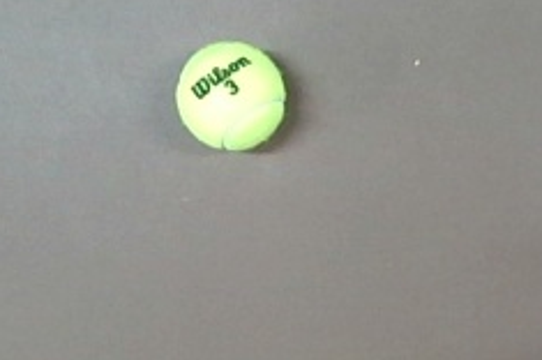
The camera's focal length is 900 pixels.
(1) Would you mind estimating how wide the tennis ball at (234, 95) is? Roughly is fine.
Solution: Width-wise, the tennis ball at (234, 95) comes in at 7 cm.
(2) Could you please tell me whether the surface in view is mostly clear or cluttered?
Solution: Mostly clear
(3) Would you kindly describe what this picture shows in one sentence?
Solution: A yellow-green Wilson tennis ball marked with the number 3 sits on a plain grey surface.
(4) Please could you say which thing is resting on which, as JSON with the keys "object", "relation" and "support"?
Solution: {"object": "tennis ball", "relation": "on", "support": "grey surface"}
